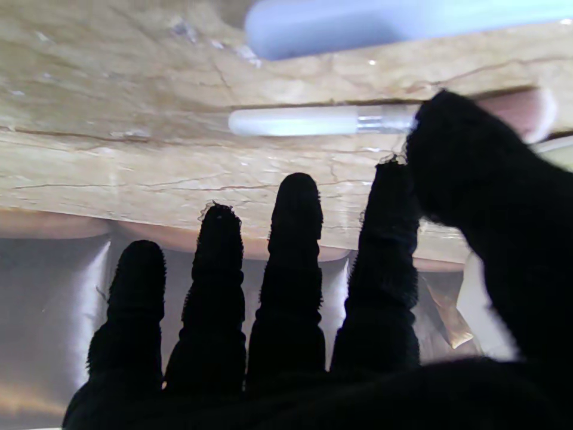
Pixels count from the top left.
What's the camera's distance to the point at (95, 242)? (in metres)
0.393 m
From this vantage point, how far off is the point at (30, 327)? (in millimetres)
329 mm
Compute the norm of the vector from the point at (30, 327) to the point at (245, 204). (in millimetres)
276 mm
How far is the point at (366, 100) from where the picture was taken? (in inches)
5.0 in
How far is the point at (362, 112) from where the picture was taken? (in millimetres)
128 mm
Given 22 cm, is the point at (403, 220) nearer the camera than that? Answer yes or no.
yes
